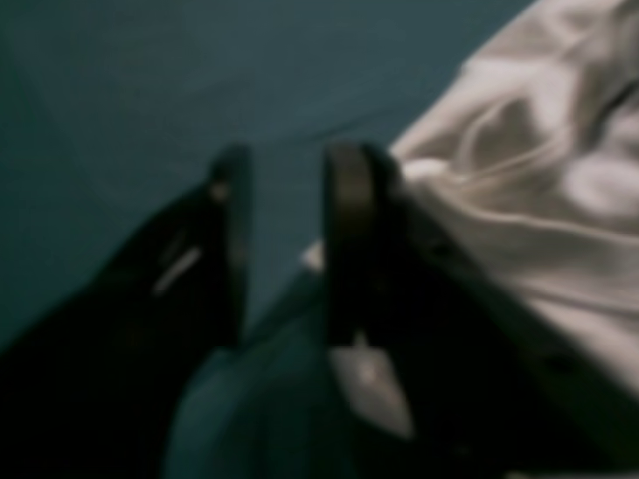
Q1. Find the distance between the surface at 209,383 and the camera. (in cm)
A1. 19.4 cm

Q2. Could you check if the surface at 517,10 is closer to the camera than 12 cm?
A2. no

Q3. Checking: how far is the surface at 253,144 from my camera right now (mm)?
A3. 203 mm

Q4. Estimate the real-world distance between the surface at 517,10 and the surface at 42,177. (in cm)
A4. 22.4 cm

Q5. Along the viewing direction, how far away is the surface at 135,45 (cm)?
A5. 20.1 cm

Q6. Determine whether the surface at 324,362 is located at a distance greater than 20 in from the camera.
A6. no

